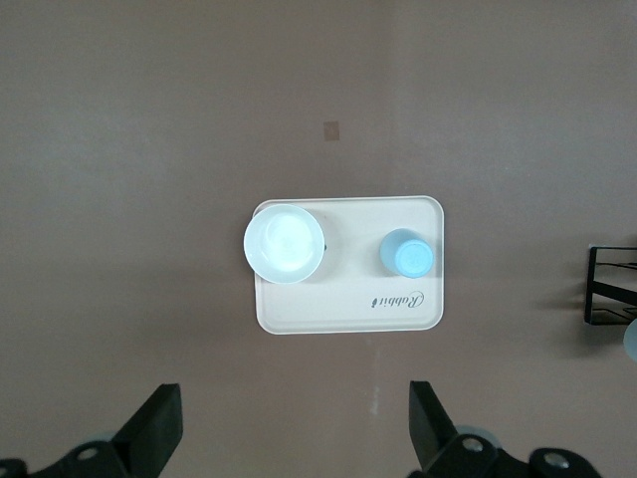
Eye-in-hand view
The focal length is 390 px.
**Before grasping the light blue cup at pixel column 406, row 252, what lateral and vertical alignment move is needed?
(1) 12.8 centimeters to the left and 1.7 centimeters up
(2) 12.8 centimeters to the right and 1.7 centimeters up**
(2)

**The light blue cup at pixel column 406, row 252: how far in front of the fingers, along the direction the hand points?
(1) 59.9 centimeters
(2) 95.6 centimeters
(3) 152.6 centimeters
(4) 37.5 centimeters**
(4)

